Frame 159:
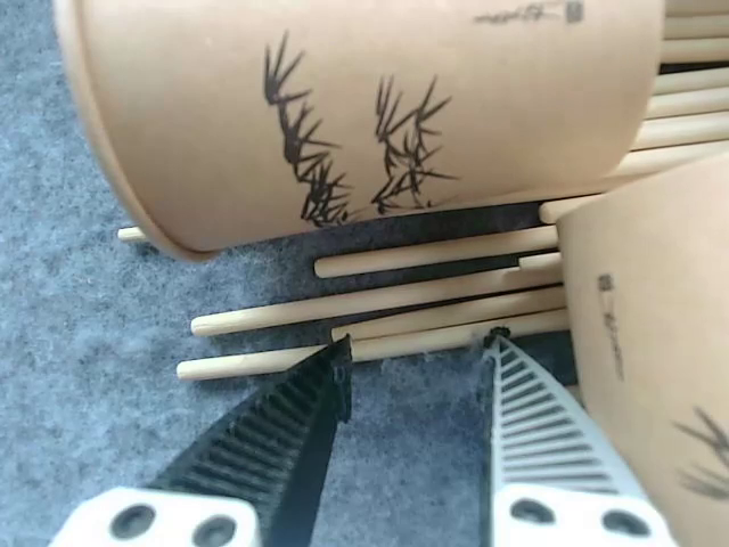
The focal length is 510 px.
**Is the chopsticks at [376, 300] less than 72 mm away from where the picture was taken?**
No

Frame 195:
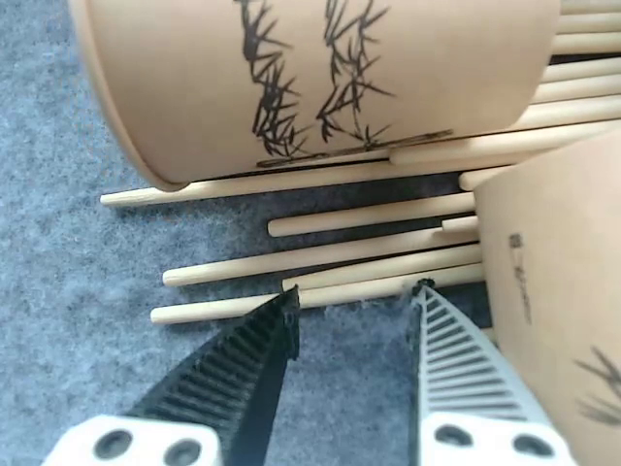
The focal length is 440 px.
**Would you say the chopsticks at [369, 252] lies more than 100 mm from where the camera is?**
Yes

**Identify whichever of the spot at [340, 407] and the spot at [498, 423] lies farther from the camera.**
The spot at [340, 407]

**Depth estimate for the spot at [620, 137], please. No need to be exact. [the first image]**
Approx. 97 mm

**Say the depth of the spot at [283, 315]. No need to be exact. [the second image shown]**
Approx. 117 mm

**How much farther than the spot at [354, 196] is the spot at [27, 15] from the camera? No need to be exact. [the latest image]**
Approx. 32 mm

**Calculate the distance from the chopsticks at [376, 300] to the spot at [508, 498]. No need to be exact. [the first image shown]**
Approx. 73 mm

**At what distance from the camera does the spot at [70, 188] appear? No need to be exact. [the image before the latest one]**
Approx. 163 mm

